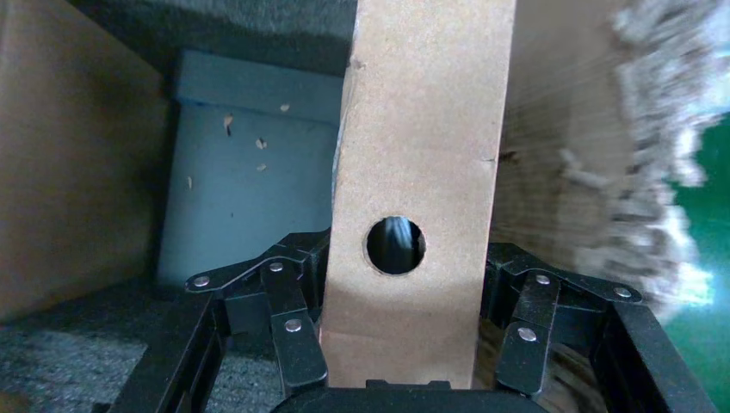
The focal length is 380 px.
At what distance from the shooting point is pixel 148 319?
264 millimetres

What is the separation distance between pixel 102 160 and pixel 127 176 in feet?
0.09

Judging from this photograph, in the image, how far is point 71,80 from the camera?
242 mm

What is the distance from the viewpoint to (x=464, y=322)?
123 mm

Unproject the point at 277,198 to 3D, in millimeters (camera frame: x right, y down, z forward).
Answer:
(-74, -10, 309)

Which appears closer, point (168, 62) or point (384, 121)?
point (384, 121)

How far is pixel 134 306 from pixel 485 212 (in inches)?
10.78

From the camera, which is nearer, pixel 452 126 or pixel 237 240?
pixel 452 126

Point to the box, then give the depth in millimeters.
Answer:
(422, 155), 120 millimeters

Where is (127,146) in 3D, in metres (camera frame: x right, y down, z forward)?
(-0.192, -0.051, 0.298)

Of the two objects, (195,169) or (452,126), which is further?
(195,169)

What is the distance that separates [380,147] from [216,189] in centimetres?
22.5

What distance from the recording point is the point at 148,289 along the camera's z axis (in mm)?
312

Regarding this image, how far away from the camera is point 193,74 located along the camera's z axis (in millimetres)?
288

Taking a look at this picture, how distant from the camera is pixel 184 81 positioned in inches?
11.33

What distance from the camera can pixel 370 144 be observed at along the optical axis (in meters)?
0.12

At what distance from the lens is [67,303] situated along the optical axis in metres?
0.26

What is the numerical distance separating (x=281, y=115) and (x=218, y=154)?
2.36 inches
